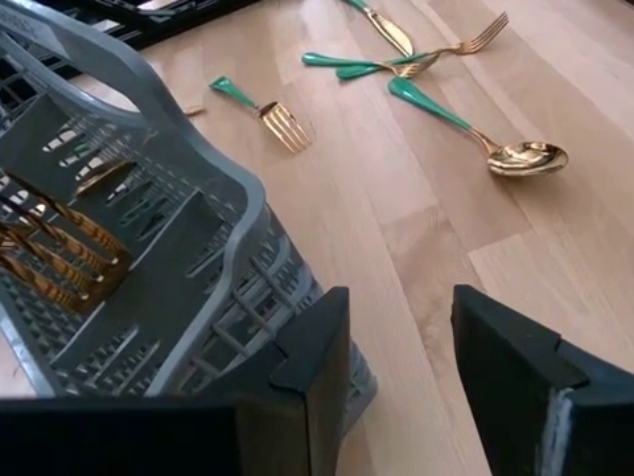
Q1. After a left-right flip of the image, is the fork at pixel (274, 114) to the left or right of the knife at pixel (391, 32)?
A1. right

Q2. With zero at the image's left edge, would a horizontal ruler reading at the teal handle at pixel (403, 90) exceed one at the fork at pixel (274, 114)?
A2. yes

